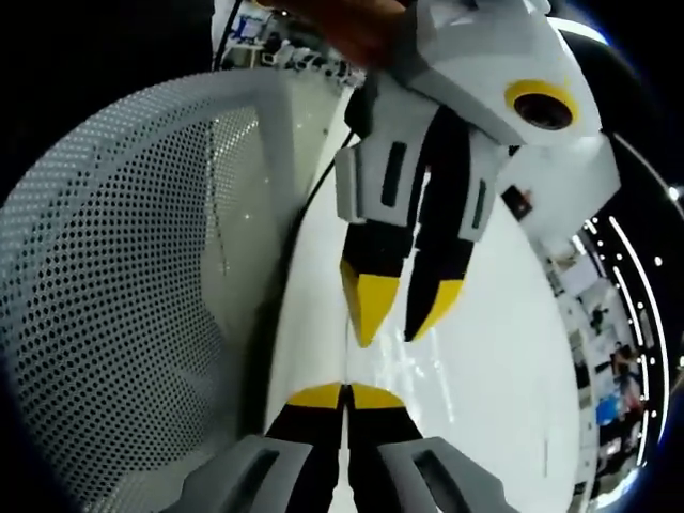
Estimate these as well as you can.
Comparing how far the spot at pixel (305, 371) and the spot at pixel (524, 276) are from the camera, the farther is the spot at pixel (524, 276).
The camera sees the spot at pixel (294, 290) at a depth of 20 cm.
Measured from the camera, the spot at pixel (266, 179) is 21 cm away.
